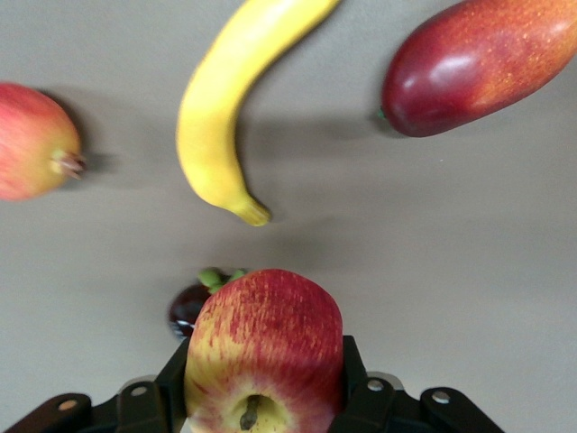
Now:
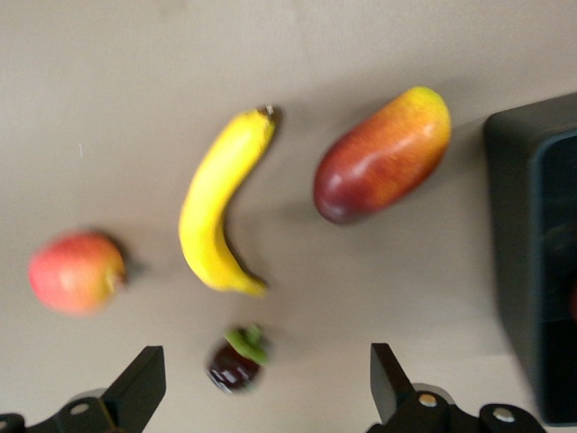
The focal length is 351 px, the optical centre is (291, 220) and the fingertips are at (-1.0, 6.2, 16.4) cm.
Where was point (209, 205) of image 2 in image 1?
[232, 79]
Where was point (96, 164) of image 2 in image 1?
out of view
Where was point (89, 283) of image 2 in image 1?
[24, 150]
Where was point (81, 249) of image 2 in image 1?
[22, 103]
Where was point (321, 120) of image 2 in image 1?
out of view
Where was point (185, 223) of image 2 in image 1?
[191, 99]
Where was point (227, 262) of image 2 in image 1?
[233, 173]
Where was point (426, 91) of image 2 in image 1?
out of view
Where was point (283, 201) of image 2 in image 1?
[323, 107]
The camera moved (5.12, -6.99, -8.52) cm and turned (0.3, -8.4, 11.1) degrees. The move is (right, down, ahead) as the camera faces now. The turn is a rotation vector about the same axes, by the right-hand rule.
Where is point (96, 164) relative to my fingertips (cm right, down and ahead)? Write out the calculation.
In image 1: out of view, so can't triangulate
Estimated depth: about 33.2 cm
Right of the camera: about -18.7 cm
Down from the camera: about -5.3 cm
Offset = (right, down, depth) - fingertips = (-18.7, -5.3, 33.2) - (-1.0, 6.2, 16.4) = (-17.7, -11.5, 16.8) cm
Is that point where the fingertips would close? no
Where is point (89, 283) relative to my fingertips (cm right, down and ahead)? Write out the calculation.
In image 1: (24, 150)
Lens distortion: small
With the camera's turn undone = (24, 150) rotated by (-0.3, 8.4, -11.1) degrees = (90, 201)
Shift in y = 201 - 283 = -82 px
Pixels from centre = 201 - 220 = -19 px
Depth = (focal length * move down - pixels from centre * move ahead) / shift = (351 * (-6.99) - (-19) * (-8.52)) / (-82) = (-2453.49 - 161.88) / (-82) = -2615.37 / (-82) = 31.9 cm
Right of the camera: about -18.6 cm
Down from the camera: about 5.8 cm
Offset = (right, down, depth) - fingertips = (-18.6, 5.8, 31.9) - (-1.0, 6.2, 16.4) = (-17.6, -0.4, 15.5) cm
Is that point where the fingertips would close? no
